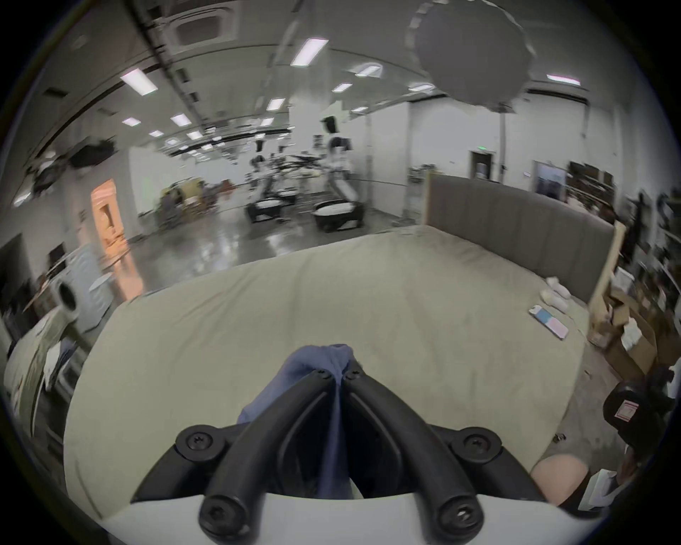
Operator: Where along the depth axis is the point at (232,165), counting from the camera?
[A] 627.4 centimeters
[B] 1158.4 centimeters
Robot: A
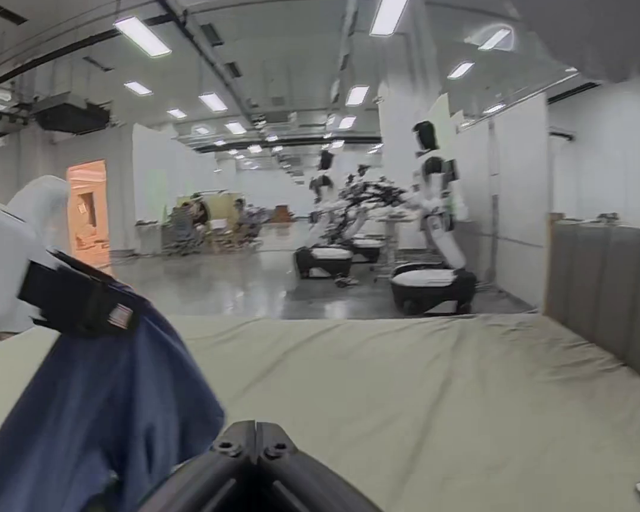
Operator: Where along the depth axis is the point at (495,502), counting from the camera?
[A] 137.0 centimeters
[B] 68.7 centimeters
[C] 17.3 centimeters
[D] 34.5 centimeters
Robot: D
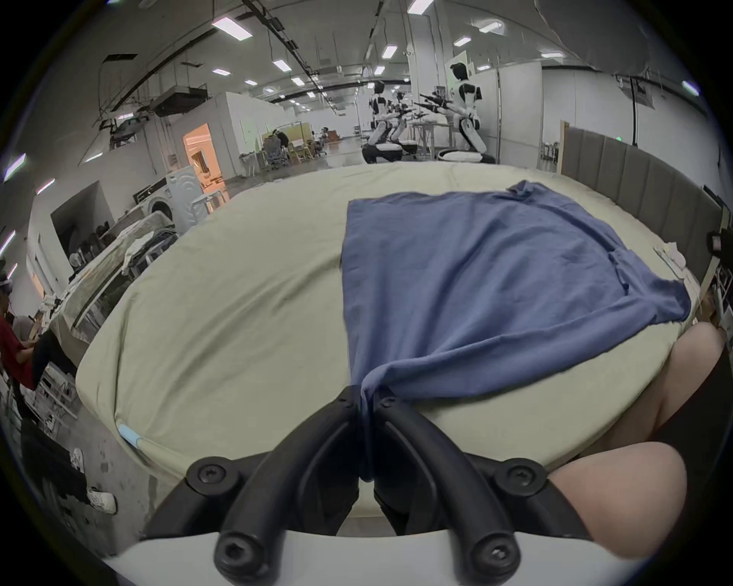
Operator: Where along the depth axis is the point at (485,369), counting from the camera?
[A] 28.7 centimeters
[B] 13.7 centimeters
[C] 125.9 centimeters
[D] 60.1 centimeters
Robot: B
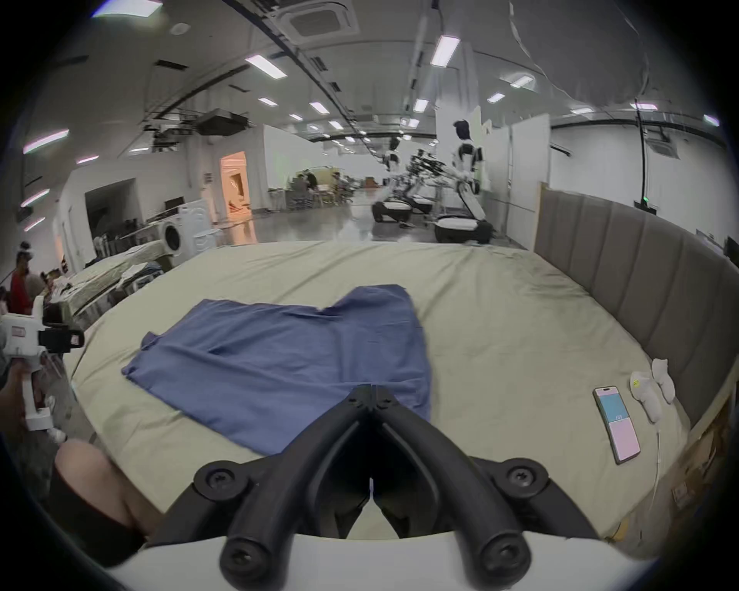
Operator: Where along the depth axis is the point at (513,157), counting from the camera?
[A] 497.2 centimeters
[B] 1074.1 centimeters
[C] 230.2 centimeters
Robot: C
